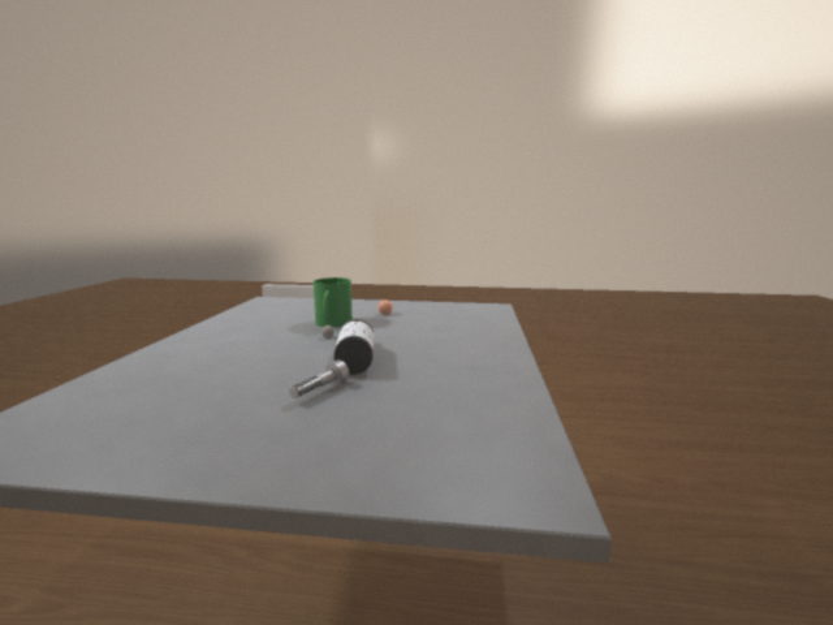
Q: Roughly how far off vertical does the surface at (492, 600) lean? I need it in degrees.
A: 90
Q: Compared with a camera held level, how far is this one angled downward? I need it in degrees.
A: 15
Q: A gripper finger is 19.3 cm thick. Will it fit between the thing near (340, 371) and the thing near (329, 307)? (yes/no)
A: yes
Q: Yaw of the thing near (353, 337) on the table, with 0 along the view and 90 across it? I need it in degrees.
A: 5
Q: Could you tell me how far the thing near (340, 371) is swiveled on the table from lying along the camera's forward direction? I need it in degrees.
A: 33
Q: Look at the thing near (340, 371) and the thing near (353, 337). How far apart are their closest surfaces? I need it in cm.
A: 1.6
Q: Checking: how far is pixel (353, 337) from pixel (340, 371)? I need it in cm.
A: 6.8
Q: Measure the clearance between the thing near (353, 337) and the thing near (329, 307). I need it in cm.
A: 10.4
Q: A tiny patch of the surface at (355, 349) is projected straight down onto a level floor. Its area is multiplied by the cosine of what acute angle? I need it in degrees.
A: 90
